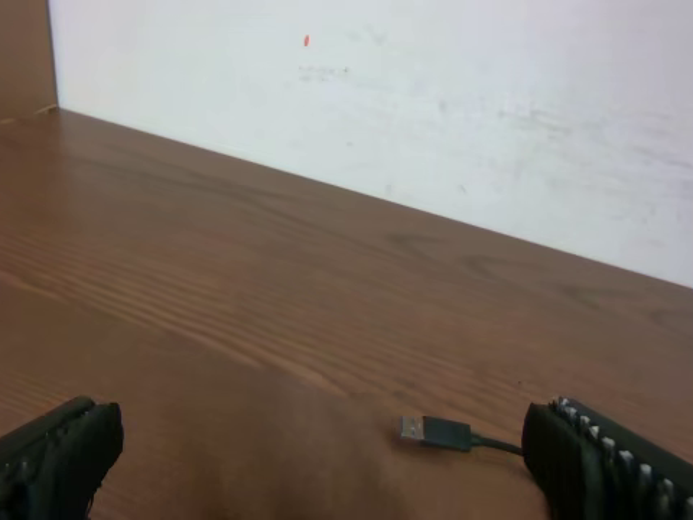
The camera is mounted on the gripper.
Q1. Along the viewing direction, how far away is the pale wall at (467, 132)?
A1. 559 millimeters.

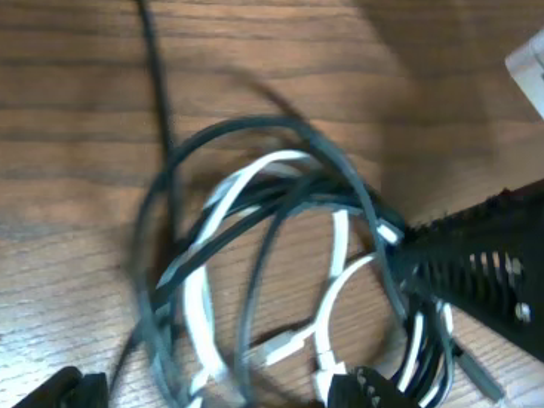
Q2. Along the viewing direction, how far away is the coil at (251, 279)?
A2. 214 millimeters.

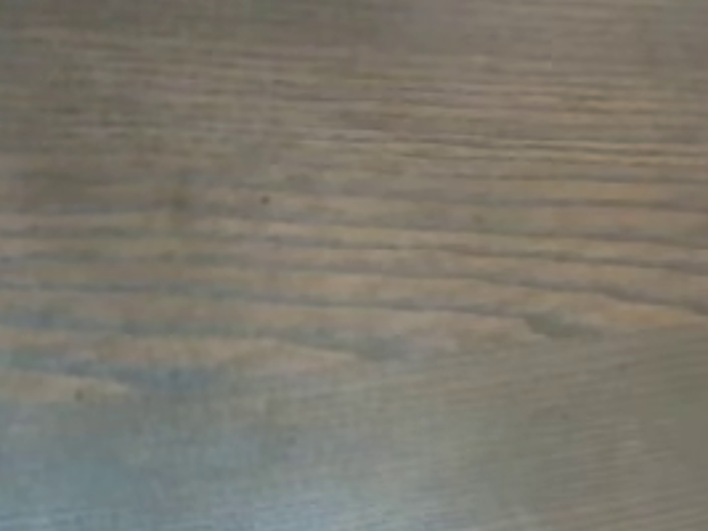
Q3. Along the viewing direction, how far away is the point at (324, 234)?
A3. 370 millimeters.

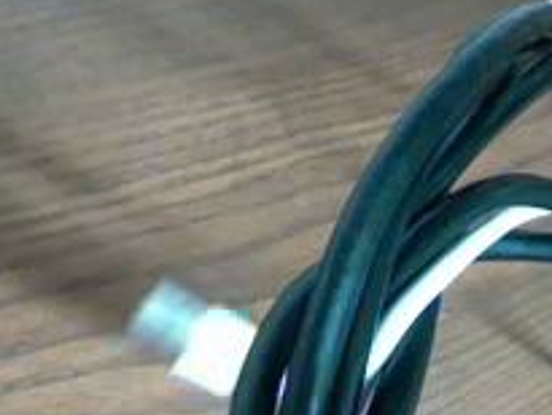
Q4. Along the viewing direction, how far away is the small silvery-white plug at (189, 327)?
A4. 315 millimeters.

